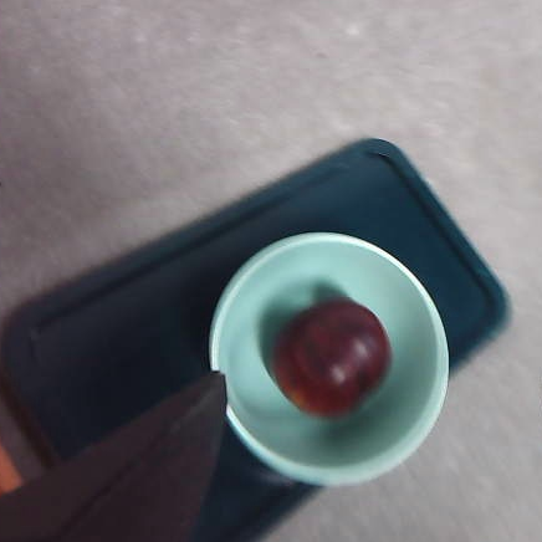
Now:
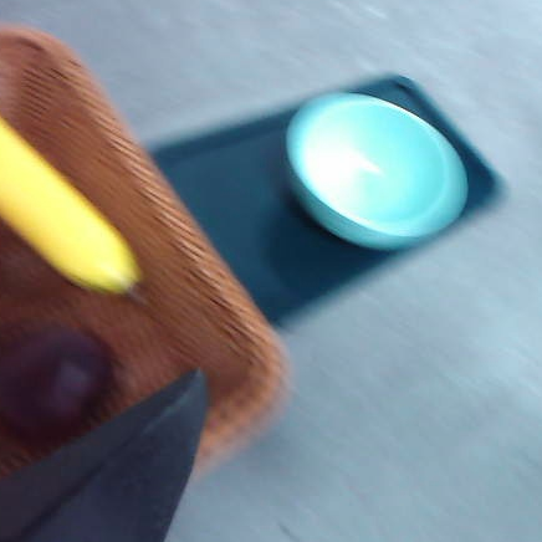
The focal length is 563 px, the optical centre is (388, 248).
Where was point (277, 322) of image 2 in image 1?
out of view
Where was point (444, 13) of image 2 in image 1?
[446, 22]
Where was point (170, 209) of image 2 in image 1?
hidden
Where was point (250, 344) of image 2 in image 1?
out of view
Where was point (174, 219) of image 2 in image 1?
hidden
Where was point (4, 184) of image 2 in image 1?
out of view
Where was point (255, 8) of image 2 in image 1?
[178, 38]
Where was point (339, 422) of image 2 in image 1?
out of view
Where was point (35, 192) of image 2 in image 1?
out of view
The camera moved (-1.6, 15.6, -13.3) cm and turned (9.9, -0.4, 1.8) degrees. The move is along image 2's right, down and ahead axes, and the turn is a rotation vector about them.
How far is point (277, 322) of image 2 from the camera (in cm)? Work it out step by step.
Same point in image 1: out of view, so can't triangulate
Depth ≈ 36.7 cm
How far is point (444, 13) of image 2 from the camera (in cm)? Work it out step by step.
Same point in image 1: (446, 22)
Lens distortion: small
Corrected for the turn = (446, 22) rotated by (-9.9, 0.4, -1.8) degrees = (442, 127)
Parallax in y = 127 − 13 = 114 px
Pixels from centre = 127 − 248 = -121 px
Depth = (focal length × move down − pixels from centre × move ahead) / parallax = (563 × 15.6 − (-121) × (-13.3)) / 114 = (8782.8 − 1609.3) / 114 = 7173.5 / 114 = 62.9 cm
